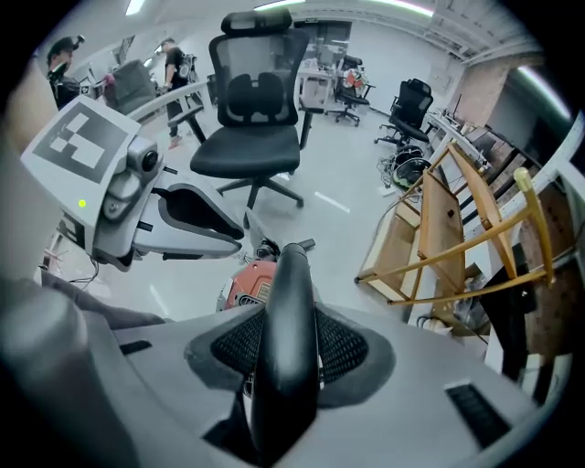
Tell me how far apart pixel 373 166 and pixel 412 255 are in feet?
3.40

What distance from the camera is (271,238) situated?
391 millimetres

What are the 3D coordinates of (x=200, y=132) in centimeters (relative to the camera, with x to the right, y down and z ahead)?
(-47.7, -54.7, 54.0)

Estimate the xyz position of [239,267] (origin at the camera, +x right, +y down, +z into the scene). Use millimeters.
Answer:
(-292, 171, 737)

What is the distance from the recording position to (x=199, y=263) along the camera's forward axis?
729mm

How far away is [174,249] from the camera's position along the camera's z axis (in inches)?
3.61

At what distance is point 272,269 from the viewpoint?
0.32 meters

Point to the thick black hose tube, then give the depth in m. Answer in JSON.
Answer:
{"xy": [285, 312], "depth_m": 0.082}

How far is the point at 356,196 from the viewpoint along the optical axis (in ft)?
3.40

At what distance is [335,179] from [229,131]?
2.897 feet

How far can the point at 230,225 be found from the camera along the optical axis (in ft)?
0.47

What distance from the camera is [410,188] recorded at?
717 mm

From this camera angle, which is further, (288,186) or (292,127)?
(288,186)

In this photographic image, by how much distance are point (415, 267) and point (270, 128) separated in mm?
922

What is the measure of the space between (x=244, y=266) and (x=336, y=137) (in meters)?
1.89

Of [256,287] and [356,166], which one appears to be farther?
[356,166]

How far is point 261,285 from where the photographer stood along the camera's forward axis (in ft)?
0.98

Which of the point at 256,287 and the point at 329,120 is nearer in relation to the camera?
the point at 256,287

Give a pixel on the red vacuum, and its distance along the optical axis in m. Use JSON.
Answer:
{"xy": [248, 284], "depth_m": 0.295}
